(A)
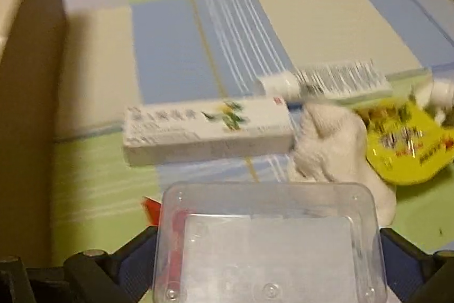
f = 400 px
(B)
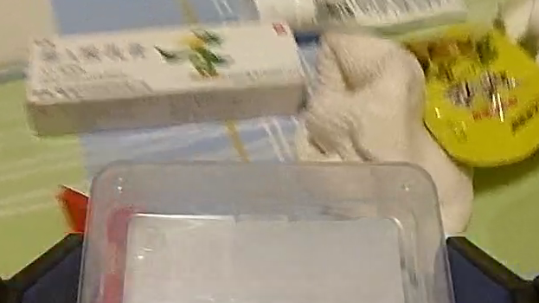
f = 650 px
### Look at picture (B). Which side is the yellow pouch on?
right

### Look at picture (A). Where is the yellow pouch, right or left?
right

